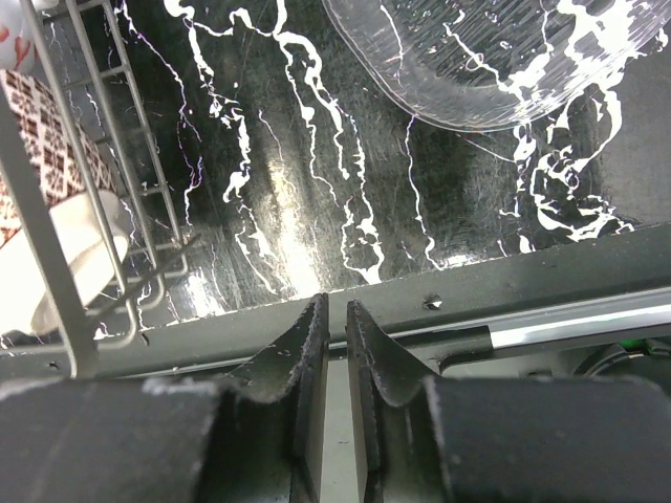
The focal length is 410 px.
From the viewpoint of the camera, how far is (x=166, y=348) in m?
0.286

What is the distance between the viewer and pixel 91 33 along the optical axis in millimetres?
231

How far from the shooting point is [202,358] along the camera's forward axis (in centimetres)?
28.3

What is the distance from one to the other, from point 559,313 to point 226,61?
23.2cm

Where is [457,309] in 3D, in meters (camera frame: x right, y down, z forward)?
(0.073, 0.033, 0.254)

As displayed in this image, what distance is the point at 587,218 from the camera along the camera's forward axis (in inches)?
8.13

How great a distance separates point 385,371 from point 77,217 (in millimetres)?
140

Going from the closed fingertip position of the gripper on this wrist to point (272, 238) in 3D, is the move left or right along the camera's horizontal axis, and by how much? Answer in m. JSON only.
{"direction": "left", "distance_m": 0.039}

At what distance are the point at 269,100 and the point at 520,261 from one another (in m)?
0.168

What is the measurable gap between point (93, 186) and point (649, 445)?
0.189 metres

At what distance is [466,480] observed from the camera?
3.7 centimetres

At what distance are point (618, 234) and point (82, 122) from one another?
317 millimetres

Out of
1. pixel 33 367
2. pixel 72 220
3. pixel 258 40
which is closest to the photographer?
pixel 72 220

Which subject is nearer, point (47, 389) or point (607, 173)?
point (47, 389)

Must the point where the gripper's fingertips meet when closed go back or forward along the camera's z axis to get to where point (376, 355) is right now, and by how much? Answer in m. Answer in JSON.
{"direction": "back", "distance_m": 0.056}

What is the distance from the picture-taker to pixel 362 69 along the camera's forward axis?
8.21 inches

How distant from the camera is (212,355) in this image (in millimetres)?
281

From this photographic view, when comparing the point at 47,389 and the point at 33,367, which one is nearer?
the point at 47,389

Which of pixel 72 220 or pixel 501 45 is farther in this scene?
pixel 501 45

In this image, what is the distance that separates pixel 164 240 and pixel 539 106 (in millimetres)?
227

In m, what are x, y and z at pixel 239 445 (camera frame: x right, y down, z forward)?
(-0.012, 0.023, 0.049)

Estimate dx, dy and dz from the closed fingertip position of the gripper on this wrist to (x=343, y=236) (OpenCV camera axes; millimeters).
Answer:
(4, -31, 87)

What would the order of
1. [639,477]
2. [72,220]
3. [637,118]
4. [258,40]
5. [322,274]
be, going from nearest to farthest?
[639,477]
[72,220]
[637,118]
[258,40]
[322,274]

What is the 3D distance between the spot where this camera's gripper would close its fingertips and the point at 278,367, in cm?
6.4

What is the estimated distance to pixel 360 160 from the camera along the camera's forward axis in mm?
222

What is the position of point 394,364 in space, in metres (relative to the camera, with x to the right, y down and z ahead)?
(0.012, 0.023, 0.087)

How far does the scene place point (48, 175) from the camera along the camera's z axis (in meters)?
0.156
